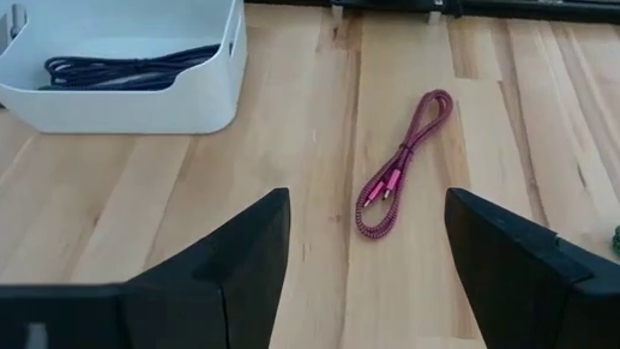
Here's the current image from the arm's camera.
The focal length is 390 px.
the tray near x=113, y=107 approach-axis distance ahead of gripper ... 19.0 cm.
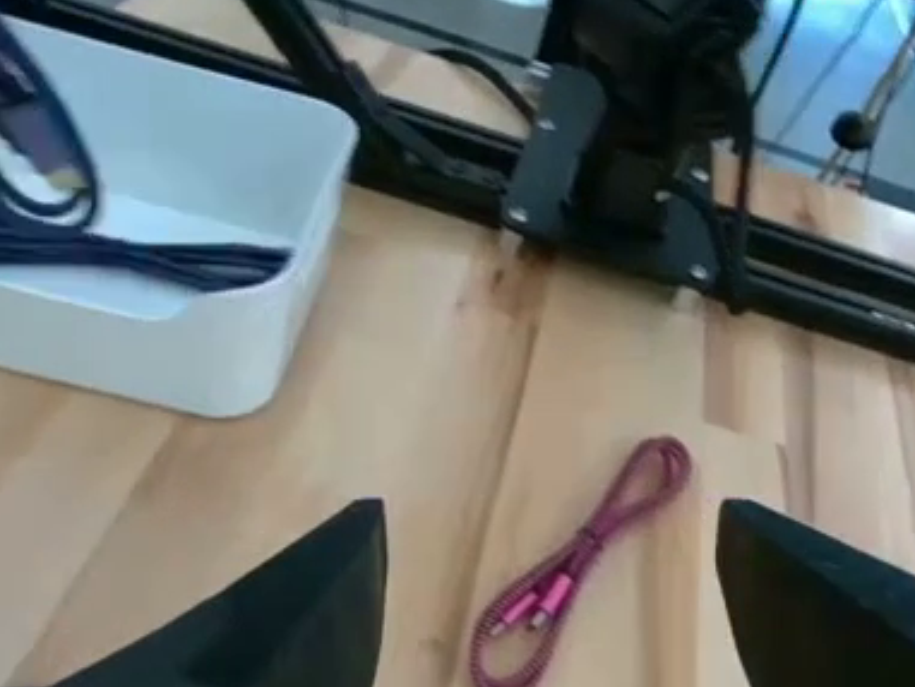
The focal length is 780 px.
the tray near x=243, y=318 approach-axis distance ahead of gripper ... 18.4 cm.
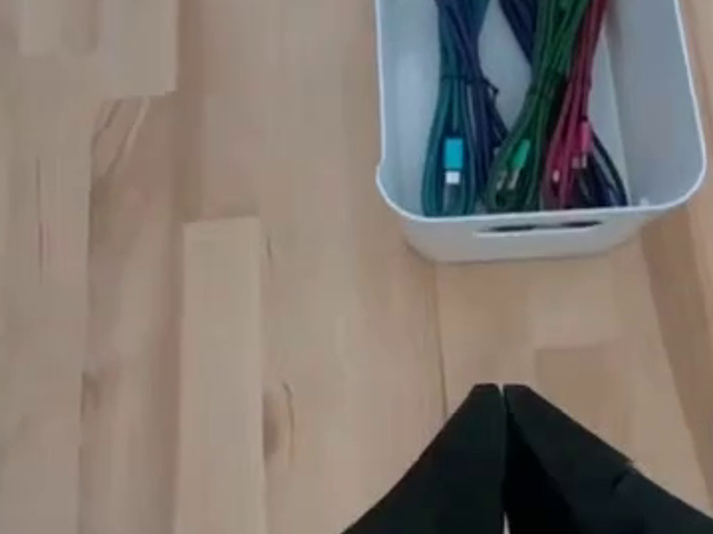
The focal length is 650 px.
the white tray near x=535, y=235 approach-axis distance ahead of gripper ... 20.0 cm.
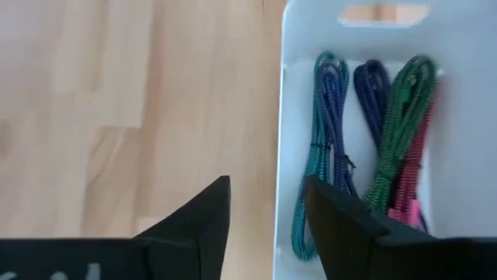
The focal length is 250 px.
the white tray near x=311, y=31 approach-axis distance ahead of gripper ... 10.8 cm.
